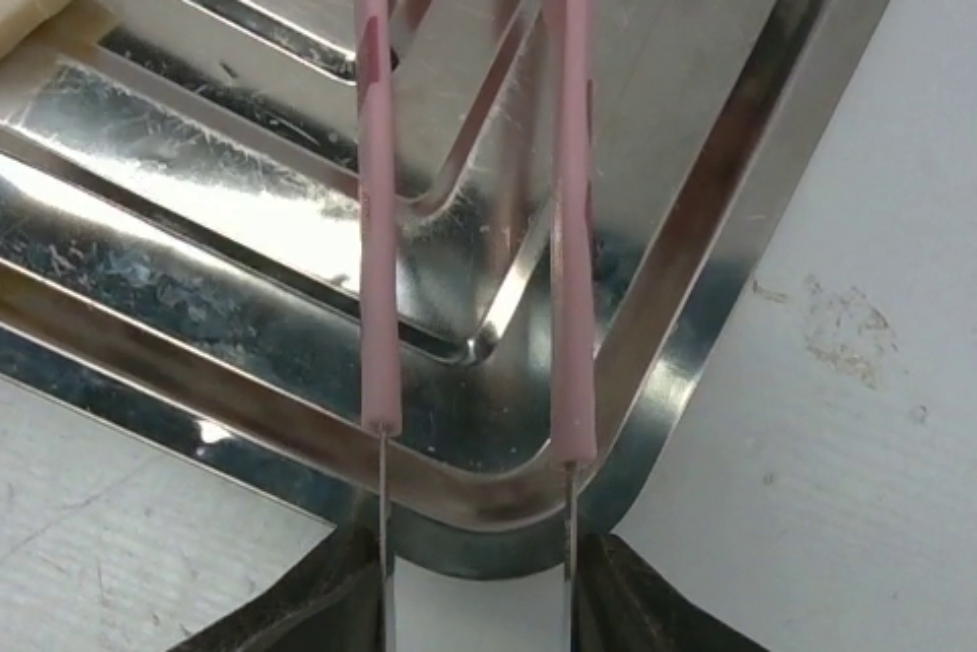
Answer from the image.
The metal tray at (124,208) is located 0.104 m from the end effector's fingertips.
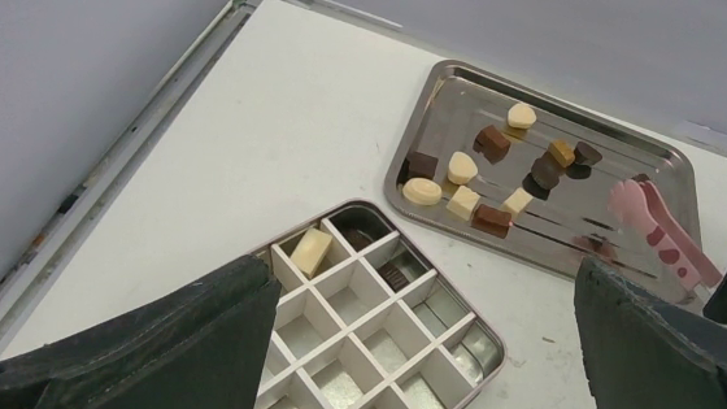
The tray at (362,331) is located 0.282 m from the end effector's fingertips.
